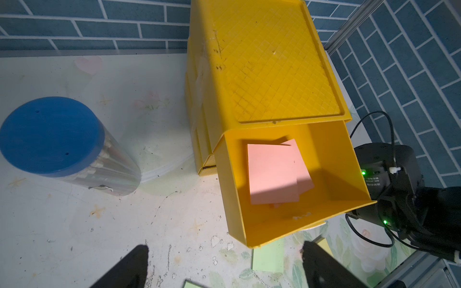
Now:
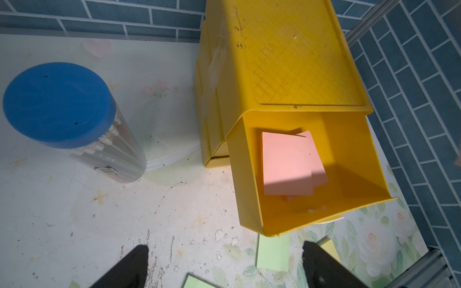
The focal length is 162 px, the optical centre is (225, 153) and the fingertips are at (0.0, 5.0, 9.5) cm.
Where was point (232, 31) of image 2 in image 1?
[212, 53]
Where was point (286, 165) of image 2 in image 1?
[271, 174]
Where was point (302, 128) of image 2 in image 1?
[288, 135]
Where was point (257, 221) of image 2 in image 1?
[241, 233]
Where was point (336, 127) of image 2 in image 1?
[319, 134]
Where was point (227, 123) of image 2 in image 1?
[212, 137]
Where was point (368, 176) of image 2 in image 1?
[350, 180]
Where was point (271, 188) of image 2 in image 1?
[258, 197]
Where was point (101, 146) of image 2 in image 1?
[93, 170]
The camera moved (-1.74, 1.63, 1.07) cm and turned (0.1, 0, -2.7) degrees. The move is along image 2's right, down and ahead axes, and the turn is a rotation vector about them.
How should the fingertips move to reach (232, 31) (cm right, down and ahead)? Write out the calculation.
Match in image 1: (212, 53)
Lens distortion: small
Without the rotation = (212, 53) rotated by (-0.1, 0, 2.7) degrees = (217, 53)
Shift in y = 53 - 31 = 22 px
Pixels from centre = 53 - 153 = -100 px
Depth = (focal length * move down - pixels from centre * move ahead) / shift = (162 * 1.63 - (-100) * 1.07) / 22 = (264.06 - (-107)) / 22 = 371.06 / 22 = 16.9 cm
Right of the camera ~ 0.8 cm
Down from the camera ~ -12.1 cm
Offset = (right, down, depth) - fingertips = (0.8, -12.1, 16.9) - (0.0, 5.0, 9.5) = (0.8, -17.1, 7.4) cm
Between the fingers? no
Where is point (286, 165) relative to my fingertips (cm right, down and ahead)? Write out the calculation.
Match in image 1: (271, 174)
Lens distortion: small
Without the rotation = (271, 174) rotated by (-0.1, 0, 2.7) degrees = (270, 176)
Shift in x = 270 - 286 = -16 px
Pixels from centre = 270 - 225 = 45 px
Depth = (focal length * move right - pixels from centre * move ahead) / shift = (162 * (-1.74) - 45 * 1.07) / (-16) = (-281.88 - 48.15) / (-16) = -330.03 / (-16) = 20.6 cm
Right of the camera = (x - centre x) * depth / focal length = (286 - 225) * 20.6 / 162 = 7.8 cm
Down from the camera = (y - centre y) * depth / focal length = (165 - 153) * 20.6 / 162 = 1.5 cm
Offset = (right, down, depth) - fingertips = (7.8, 1.5, 20.6) - (0.0, 5.0, 9.5) = (7.8, -3.5, 11.1) cm
Between the fingers? no
